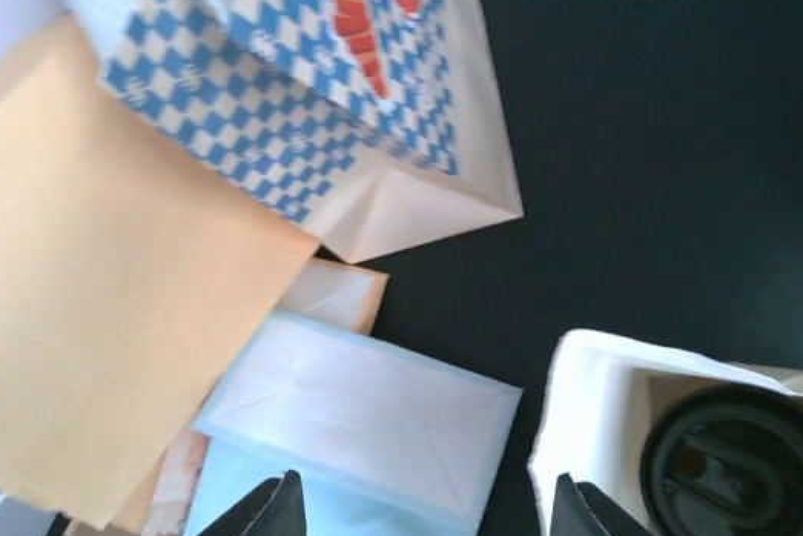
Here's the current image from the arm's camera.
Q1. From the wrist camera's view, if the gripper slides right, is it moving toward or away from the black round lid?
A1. Toward

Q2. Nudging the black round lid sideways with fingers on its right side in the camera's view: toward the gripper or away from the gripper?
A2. Toward the gripper

